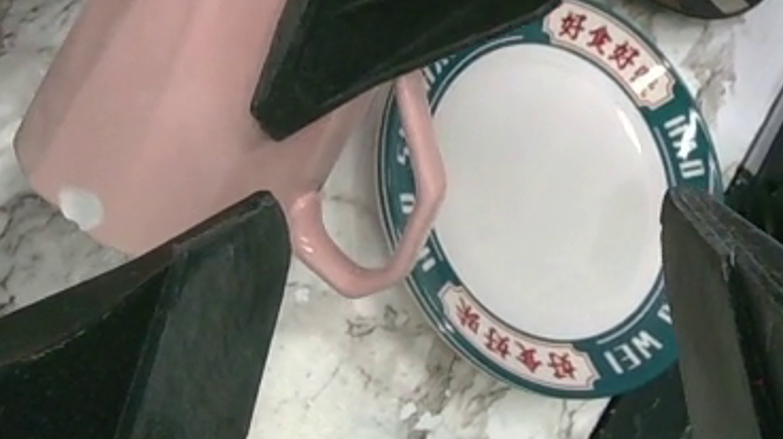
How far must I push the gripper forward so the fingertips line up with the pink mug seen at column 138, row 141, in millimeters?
44 mm.
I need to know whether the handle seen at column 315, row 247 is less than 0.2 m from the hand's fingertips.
Yes.
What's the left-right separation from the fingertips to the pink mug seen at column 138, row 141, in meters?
0.085 m to the left.
